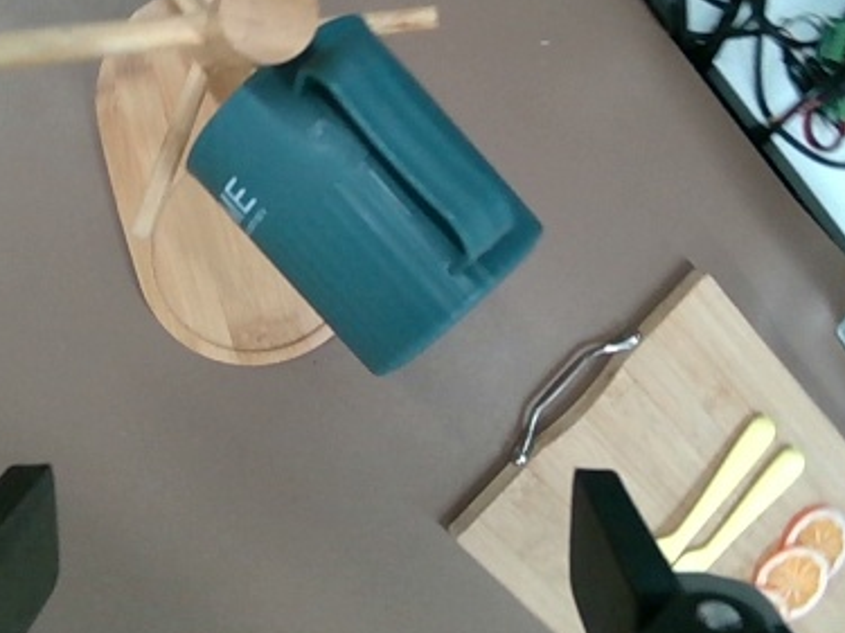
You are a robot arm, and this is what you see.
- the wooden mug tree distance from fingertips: 343 mm
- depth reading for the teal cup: 260 mm
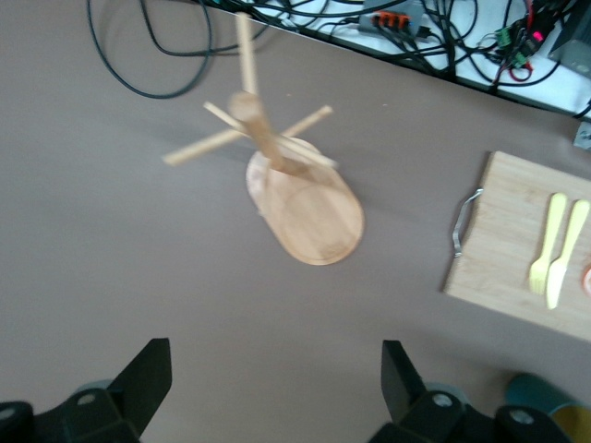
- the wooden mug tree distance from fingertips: 415 mm
